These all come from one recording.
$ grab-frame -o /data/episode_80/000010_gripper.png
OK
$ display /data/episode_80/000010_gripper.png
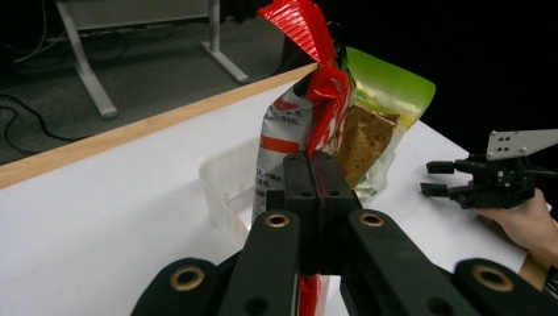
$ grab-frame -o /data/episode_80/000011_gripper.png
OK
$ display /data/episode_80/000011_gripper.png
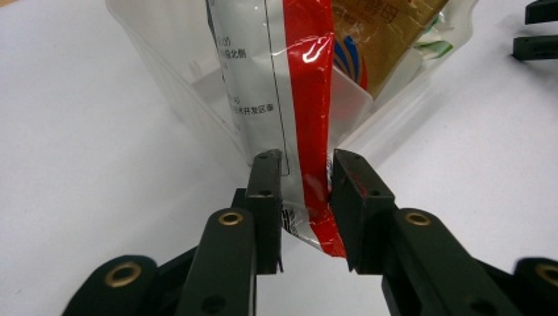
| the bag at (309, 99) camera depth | 9.2 centimetres |
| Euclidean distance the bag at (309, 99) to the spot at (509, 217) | 22.1 centimetres |
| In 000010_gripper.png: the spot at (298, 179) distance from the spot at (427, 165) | 46.4 centimetres |
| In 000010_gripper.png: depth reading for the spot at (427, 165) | 48.4 centimetres |
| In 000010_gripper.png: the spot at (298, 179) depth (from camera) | 9.0 centimetres |
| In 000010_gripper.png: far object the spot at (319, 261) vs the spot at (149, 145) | the spot at (149, 145) |
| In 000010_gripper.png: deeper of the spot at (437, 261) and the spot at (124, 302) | the spot at (437, 261) |
